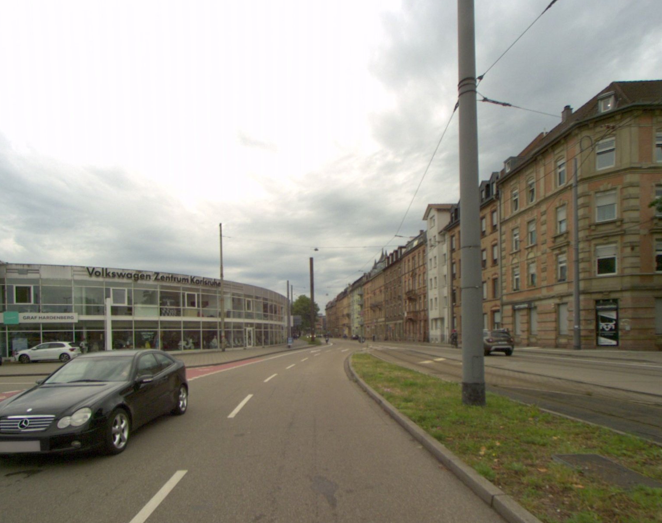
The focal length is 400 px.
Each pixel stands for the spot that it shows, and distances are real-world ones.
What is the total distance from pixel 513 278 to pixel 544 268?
7.43 metres

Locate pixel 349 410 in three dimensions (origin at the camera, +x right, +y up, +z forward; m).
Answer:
(0.37, -3.21, 8.23)

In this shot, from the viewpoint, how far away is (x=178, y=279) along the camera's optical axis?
34.6 meters

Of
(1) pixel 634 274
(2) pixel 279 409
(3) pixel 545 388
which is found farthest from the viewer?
(1) pixel 634 274

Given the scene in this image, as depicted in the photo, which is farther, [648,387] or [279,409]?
[648,387]

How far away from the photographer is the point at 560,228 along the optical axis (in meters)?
32.3

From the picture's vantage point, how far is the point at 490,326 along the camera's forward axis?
135 feet

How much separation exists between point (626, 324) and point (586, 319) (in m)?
2.12

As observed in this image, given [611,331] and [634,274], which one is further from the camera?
[611,331]

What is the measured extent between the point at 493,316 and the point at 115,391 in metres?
40.4

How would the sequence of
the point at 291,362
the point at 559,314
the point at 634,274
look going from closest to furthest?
the point at 291,362
the point at 634,274
the point at 559,314

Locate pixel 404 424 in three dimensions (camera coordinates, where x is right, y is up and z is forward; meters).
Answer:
(1.21, -2.74, 6.44)

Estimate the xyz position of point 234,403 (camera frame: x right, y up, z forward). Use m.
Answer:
(-2.47, -3.54, 9.30)

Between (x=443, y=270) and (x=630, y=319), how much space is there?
89.7ft

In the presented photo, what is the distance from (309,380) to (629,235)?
24.8 metres

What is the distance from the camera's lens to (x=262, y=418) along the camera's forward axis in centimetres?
750

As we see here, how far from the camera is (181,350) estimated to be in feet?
115

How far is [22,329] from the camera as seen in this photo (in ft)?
101

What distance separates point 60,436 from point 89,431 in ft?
1.33

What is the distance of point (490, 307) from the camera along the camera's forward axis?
41.4 m

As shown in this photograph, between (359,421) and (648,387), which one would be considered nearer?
(359,421)

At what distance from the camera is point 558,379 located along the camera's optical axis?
1309 cm

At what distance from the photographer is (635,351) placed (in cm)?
2571
